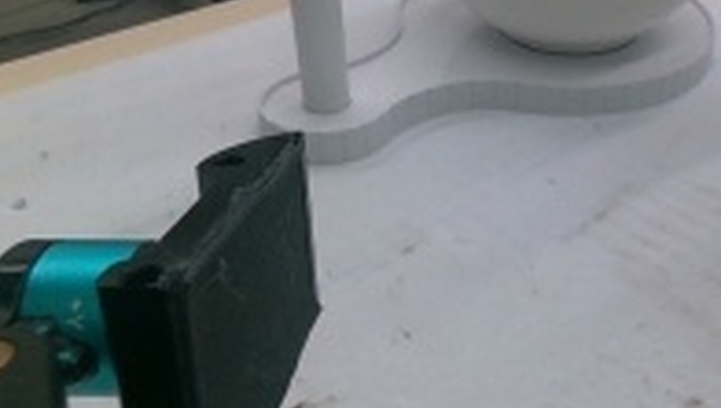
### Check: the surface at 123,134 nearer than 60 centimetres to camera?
yes

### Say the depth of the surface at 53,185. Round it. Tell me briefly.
Depth: 34 centimetres.

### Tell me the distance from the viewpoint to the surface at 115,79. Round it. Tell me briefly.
Estimated at 41 centimetres.

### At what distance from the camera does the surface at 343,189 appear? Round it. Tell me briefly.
Around 32 centimetres.

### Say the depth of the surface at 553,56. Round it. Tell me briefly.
It's roughly 37 centimetres from the lens.

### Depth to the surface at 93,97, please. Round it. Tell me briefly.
The surface at 93,97 sits about 40 centimetres away.

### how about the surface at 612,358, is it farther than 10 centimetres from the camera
yes

